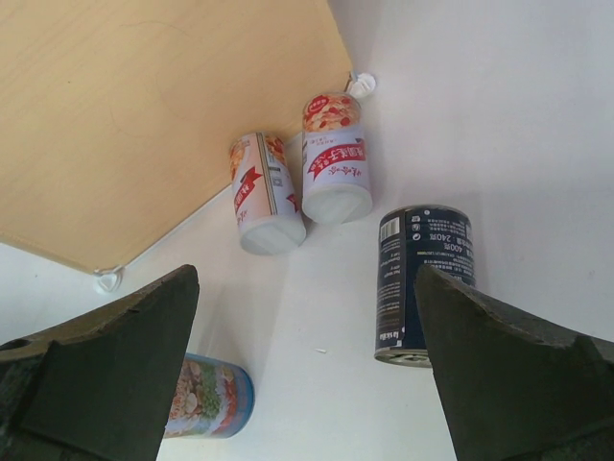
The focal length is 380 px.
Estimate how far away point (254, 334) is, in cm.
37.0
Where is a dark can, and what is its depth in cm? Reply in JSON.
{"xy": [423, 234], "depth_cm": 26.8}
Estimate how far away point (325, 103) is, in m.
0.376
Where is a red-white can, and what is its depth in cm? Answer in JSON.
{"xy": [336, 170], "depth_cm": 33.7}
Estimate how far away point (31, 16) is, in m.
0.266
